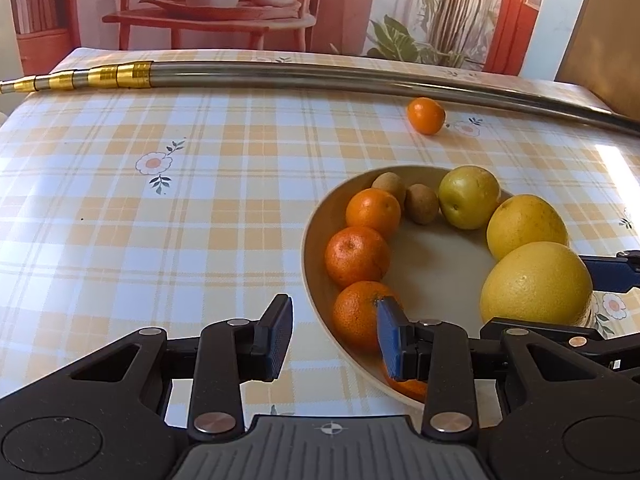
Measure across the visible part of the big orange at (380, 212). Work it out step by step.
True size ≈ 3.4 cm
Opposite edges: (349, 202), (400, 219)
Apparent size = √((400 − 349)² + (219 − 202)²) = 54 px
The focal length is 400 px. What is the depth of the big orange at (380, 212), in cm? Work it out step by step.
Distance from the camera = focal length × true size ÷ apparent size = 400 × 3.4 ÷ 54 = 25.2 cm
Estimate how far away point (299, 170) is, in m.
0.327
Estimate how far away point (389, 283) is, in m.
0.244
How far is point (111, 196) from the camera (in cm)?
27.4
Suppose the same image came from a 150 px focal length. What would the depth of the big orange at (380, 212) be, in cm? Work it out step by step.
Distance from the camera = focal length × true size ÷ apparent size = 150 × 3.4 ÷ 54 = 9.4 cm
